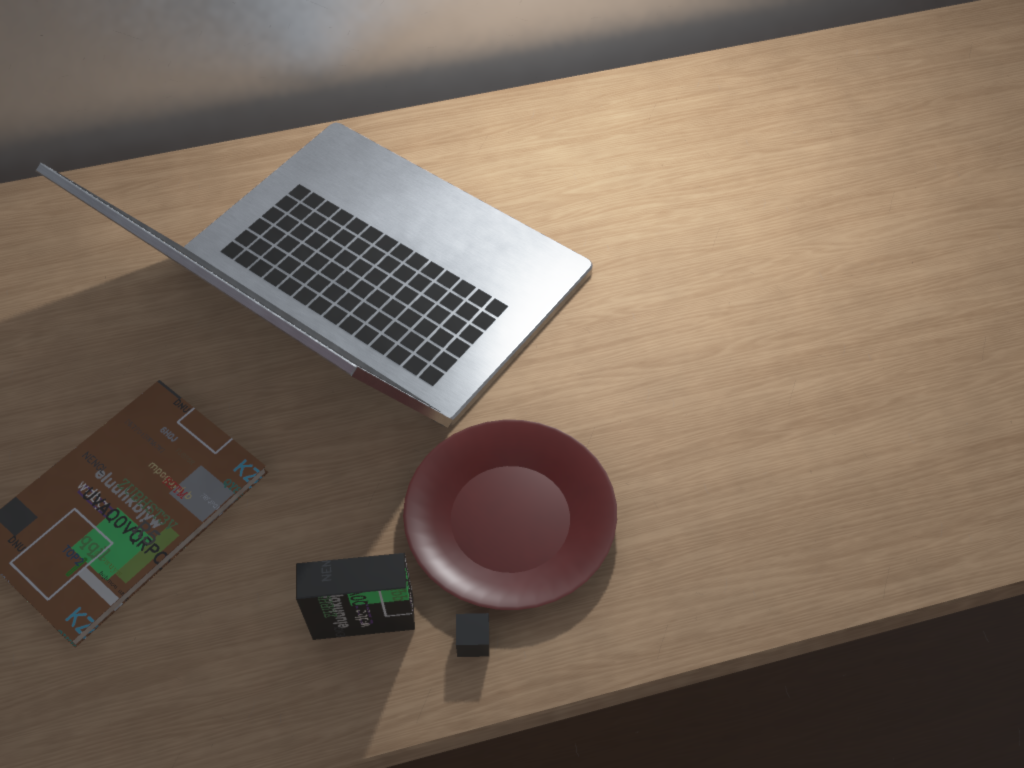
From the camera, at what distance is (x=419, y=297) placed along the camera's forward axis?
1034 millimetres

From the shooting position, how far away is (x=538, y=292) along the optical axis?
1.038 m

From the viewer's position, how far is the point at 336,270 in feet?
3.455

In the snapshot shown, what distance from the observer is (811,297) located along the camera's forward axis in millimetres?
1048

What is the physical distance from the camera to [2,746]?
81.5 centimetres

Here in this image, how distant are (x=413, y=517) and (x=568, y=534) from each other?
0.127 m

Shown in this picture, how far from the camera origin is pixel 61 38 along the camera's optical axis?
3.495ft

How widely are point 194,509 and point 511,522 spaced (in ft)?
0.854

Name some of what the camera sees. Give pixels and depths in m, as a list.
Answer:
- block (472,635): 0.835 m
- book (120,509): 0.912 m

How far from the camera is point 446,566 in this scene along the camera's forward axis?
0.880m

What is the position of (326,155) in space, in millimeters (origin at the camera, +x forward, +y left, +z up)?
(1142, 191, 235)

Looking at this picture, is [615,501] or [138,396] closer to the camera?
[615,501]

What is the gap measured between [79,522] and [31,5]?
48.9cm

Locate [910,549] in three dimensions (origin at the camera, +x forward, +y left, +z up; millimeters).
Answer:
(900, -323, -134)

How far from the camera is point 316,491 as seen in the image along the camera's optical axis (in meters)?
0.934

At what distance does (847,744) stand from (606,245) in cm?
97.4

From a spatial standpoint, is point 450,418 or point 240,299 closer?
point 240,299

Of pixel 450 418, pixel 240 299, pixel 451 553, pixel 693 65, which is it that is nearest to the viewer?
pixel 240 299
